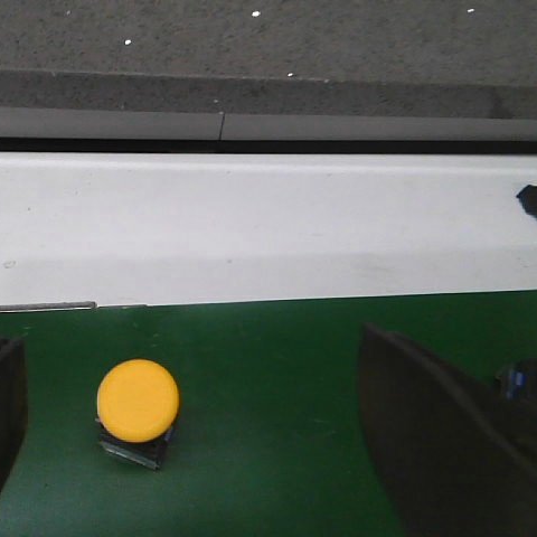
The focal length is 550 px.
Operator: What width must the gripper clear to close on the yellow button in cm? Answer in JSON.
Robot: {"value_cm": 3.7}
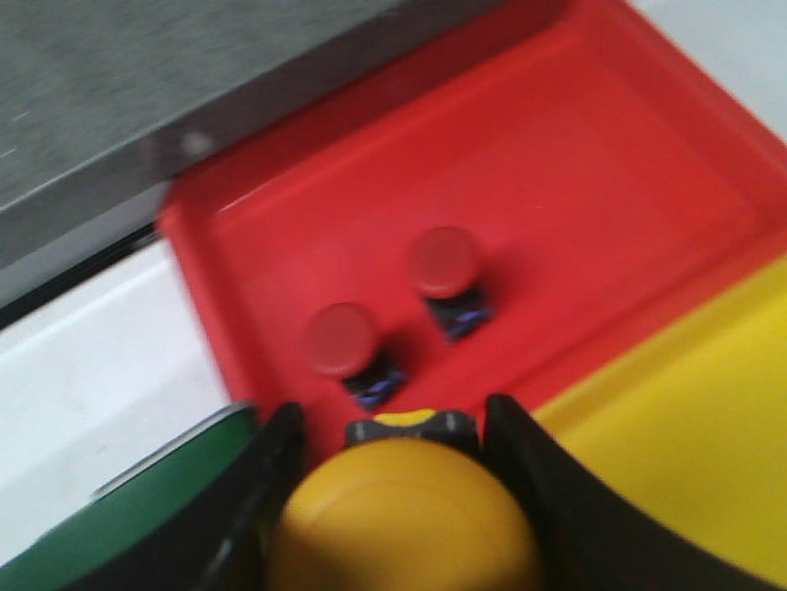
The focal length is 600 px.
Operator: What width must the gripper clear to close on the red button located at (444, 261) in cm? Answer in JSON.
Robot: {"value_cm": 3.5}
